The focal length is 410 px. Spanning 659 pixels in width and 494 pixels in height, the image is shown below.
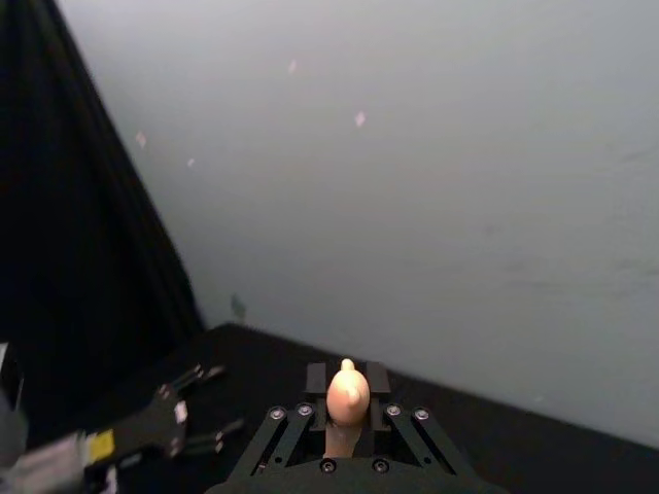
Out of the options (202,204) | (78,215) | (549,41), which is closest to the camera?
(549,41)

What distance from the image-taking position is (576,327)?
15.17 inches

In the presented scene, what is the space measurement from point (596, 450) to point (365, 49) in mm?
456

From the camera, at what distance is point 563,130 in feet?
1.06

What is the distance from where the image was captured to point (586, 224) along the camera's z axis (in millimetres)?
342

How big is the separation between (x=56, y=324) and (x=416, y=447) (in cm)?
97.0

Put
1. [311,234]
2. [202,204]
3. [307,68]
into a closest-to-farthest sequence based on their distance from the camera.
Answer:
[307,68], [311,234], [202,204]

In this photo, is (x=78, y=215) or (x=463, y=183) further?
(x=78, y=215)

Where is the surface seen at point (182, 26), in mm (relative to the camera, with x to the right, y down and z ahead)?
(-221, -338, 613)

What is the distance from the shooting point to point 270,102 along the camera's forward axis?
1.803 feet

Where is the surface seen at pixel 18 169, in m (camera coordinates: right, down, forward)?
(-0.631, -0.160, 0.820)

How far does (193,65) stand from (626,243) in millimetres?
620

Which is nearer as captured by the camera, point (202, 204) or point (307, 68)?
point (307, 68)

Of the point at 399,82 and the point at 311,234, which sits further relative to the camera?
the point at 311,234

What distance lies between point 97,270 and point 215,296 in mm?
275

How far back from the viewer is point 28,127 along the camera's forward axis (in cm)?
83.2

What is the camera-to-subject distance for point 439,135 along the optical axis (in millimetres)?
401

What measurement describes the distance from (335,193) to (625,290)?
0.33 meters

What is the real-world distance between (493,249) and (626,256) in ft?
0.37

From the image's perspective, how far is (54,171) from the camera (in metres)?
0.86

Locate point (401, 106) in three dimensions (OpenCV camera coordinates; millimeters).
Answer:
(76, -145, 417)

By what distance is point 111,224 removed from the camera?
946 millimetres

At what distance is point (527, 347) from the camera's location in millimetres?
432
